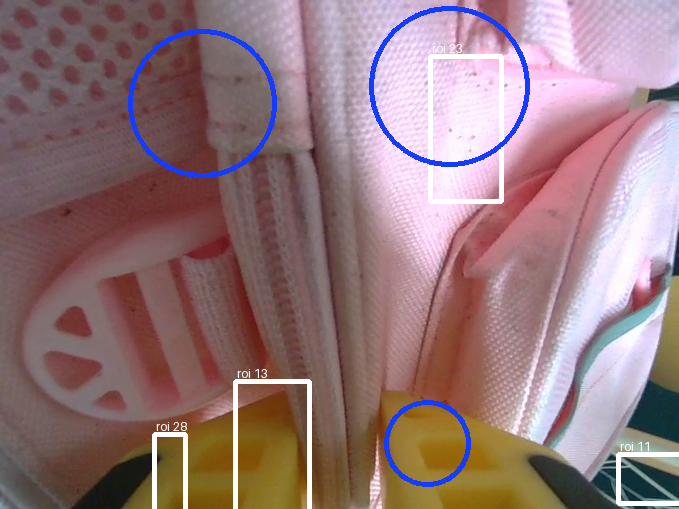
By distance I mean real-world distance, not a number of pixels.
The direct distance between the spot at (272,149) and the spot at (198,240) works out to 2.7 centimeters.
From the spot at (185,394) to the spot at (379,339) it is 4.5 centimeters.
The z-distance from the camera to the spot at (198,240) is 8.2 centimeters.
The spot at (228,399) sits 9.8 centimeters from the camera.
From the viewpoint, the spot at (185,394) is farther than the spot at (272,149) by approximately 2.6 centimeters.
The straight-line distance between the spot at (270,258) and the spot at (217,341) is 2.7 centimeters.
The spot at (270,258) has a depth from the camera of 7.0 centimeters.
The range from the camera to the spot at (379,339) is 8.2 centimeters.
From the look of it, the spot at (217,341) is 8.6 centimeters from the camera.
